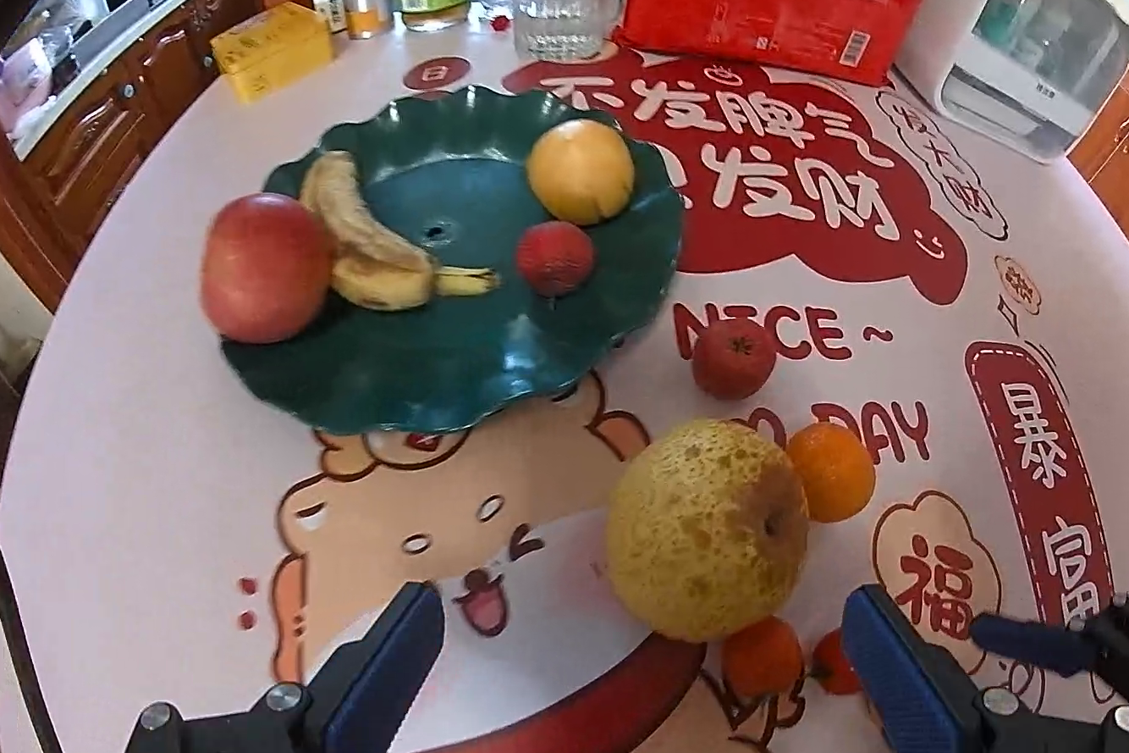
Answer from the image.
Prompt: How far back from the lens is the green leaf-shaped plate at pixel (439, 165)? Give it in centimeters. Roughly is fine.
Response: Maybe 26 cm.

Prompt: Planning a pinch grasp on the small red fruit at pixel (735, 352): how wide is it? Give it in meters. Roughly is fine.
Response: I'd estimate 0.03 m.

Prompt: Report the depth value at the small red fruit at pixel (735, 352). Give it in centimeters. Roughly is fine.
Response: Estimated at 20 cm.

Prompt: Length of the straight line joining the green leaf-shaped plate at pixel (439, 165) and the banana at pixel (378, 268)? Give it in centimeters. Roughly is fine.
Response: Approximately 11 cm.

